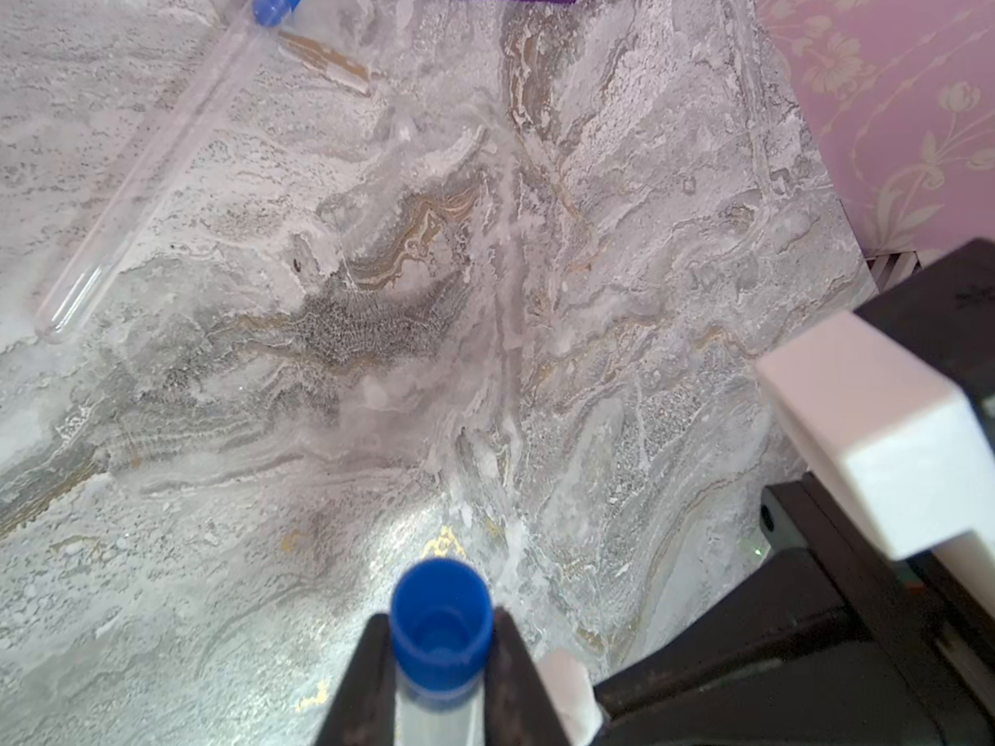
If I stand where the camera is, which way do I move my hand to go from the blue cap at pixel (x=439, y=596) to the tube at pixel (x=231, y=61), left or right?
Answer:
Left.
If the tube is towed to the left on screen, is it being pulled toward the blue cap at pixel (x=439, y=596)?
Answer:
No.
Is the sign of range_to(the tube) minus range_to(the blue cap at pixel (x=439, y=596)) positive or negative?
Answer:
Positive.
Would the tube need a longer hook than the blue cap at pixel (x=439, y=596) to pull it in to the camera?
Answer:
Yes.
